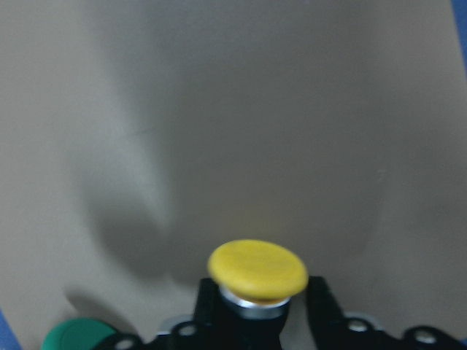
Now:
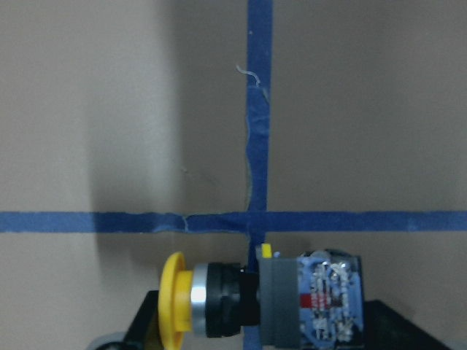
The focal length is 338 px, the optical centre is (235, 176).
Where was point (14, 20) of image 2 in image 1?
out of view
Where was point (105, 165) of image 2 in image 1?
out of view
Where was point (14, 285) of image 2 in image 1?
out of view
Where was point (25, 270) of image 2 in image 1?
out of view
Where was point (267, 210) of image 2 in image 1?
out of view
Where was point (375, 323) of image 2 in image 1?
on the gripper
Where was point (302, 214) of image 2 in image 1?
out of view
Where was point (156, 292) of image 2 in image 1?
on the gripper
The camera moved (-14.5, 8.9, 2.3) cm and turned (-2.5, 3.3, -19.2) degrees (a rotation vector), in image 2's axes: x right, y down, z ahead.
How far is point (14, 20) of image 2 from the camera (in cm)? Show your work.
Same point in image 1: out of view, so can't triangulate
Depth by eye ~ 13.3 cm
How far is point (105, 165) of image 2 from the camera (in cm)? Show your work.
Same point in image 1: out of view, so can't triangulate
Depth by eye ~ 14.7 cm
